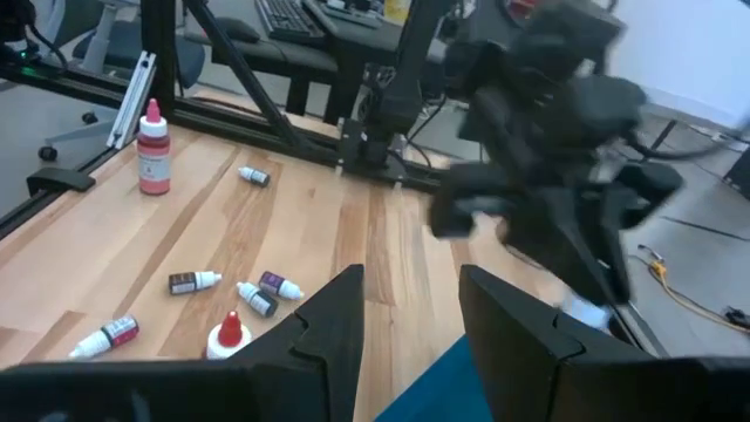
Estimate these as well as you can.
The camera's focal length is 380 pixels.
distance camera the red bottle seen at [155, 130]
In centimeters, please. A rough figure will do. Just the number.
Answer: 44
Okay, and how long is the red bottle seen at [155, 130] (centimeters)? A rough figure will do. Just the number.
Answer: 12
